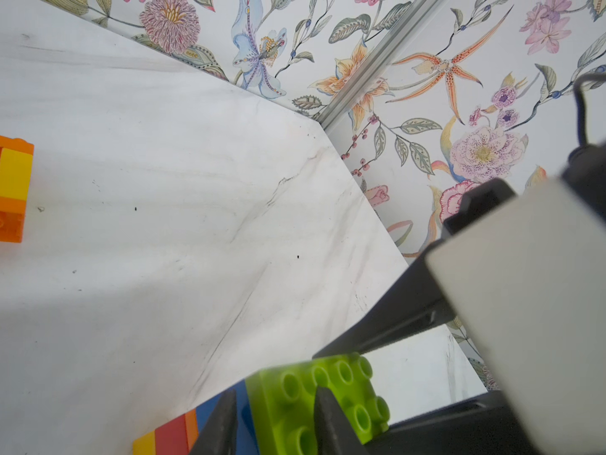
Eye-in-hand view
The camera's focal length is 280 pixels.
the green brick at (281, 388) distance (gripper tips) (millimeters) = 9
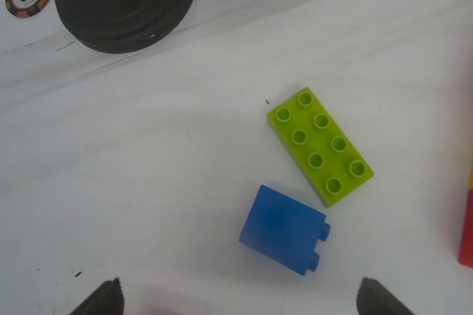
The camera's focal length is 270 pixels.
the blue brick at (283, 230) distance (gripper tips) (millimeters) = 54
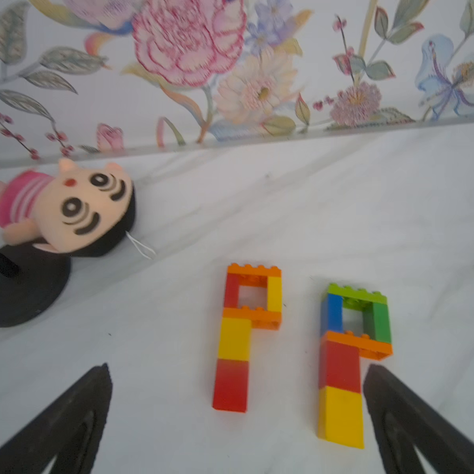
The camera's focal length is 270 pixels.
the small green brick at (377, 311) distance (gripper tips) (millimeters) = 247
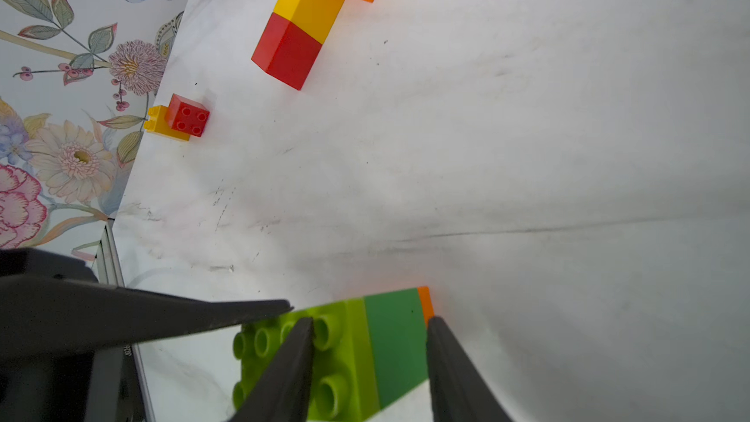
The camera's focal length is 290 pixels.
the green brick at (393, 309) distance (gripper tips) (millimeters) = 13
